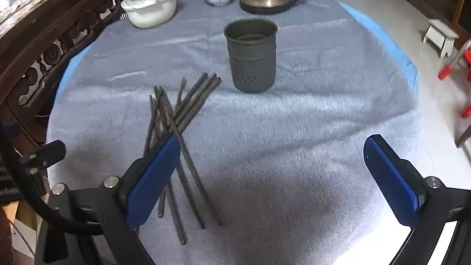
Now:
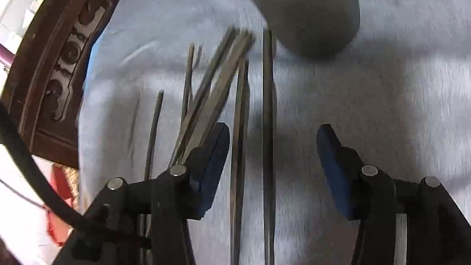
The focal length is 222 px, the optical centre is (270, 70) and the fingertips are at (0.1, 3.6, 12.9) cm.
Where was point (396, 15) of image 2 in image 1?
[292, 78]
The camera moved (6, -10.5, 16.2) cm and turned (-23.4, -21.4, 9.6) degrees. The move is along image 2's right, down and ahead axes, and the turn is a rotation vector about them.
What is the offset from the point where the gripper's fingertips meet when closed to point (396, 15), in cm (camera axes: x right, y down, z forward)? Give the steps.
In image 1: (292, 78)
Lens distortion: too large to triangulate
Depth by eye ≈ 15.7 cm
Right of the camera ≈ 10.3 cm
Down from the camera ≈ -4.5 cm
From the fingertips = (right, down, depth) - fingertips = (10.3, -4.5, 15.7) - (0.1, 3.6, 12.9) = (10.2, -8.1, 2.8) cm
Is that point where the fingertips would close? no
